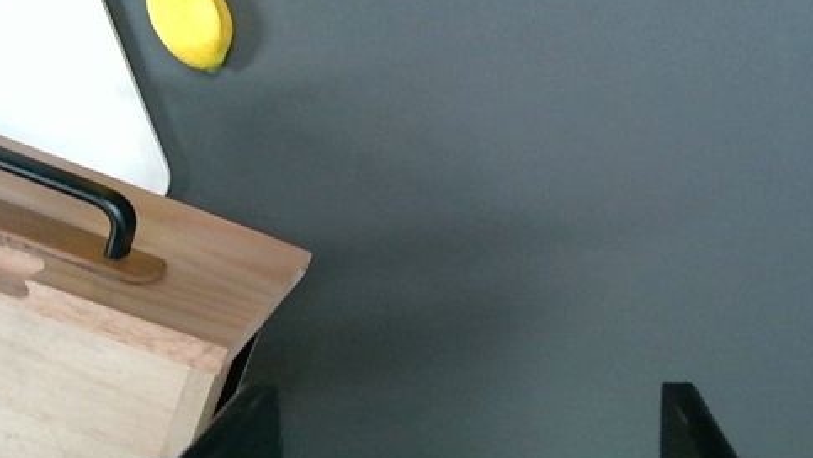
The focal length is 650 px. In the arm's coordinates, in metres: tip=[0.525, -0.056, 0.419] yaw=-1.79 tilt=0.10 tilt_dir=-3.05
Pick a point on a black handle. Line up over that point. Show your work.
Black handle: at (42, 172)
Going straight down, the gripper lands at: (479, 122)
Gap right in the image ~ -0.194 m
Gap up in the image ~ 0.026 m (measured in the arm's xy plane; from this camera angle, the point appears below the landing spot)
Image right, in the arm's axes = (cos(yaw), sin(yaw)) = (cos(-1.79), sin(-1.79)) = (-0.217, -0.976)
Image up, in the arm's axes = (-sin(yaw), cos(yaw)) = (0.976, -0.217)
Move = gap right * image right + gap up * image up = -0.194 * (-0.217, -0.976) + 0.026 * (0.976, -0.217) = (0.067, 0.184) m
Goal = tip + move = (0.525, -0.056) + (0.067, 0.184) = (0.592, 0.128) m
Distance to move = sqrt(0.067**2 + 0.184**2) = 0.196 m
Lined up before moving (within 0.02 m)? 0.196 >= 0.02, so no
